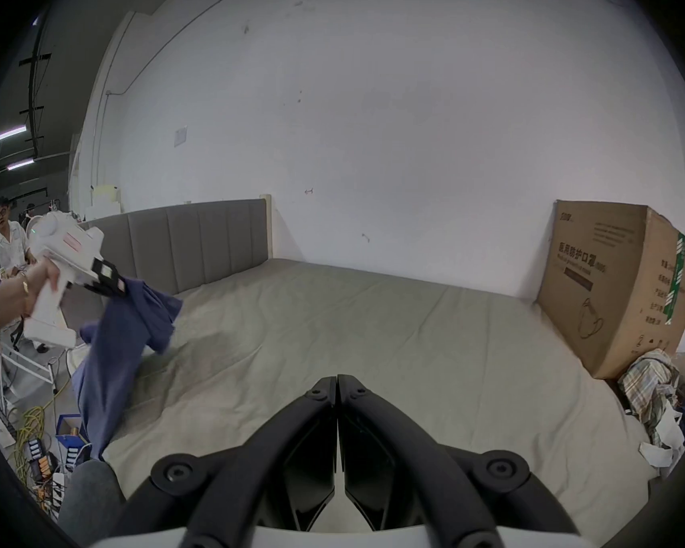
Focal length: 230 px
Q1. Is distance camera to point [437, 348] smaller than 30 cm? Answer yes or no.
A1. no

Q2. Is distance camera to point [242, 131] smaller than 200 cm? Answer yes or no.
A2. yes

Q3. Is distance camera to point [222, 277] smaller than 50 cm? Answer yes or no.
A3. no

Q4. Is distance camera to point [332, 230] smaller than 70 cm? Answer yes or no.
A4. no

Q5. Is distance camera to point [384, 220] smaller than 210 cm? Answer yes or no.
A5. yes

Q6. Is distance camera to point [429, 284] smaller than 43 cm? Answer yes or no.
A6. no

